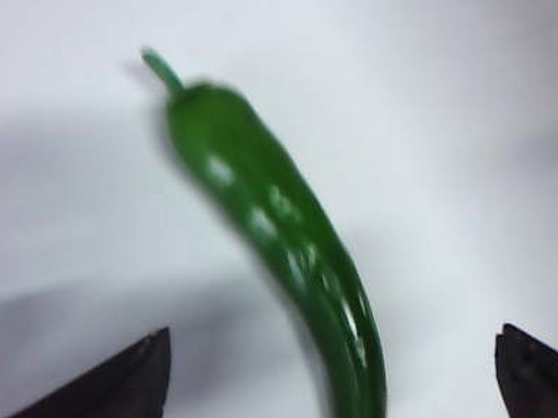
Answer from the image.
- left or right of the jaws: the dark green cucumber @ column 297, row 261
- Left.
- How far forward of the tool tip is the dark green cucumber @ column 297, row 261, along the tool axis in cm?
- 8.2 centimeters.
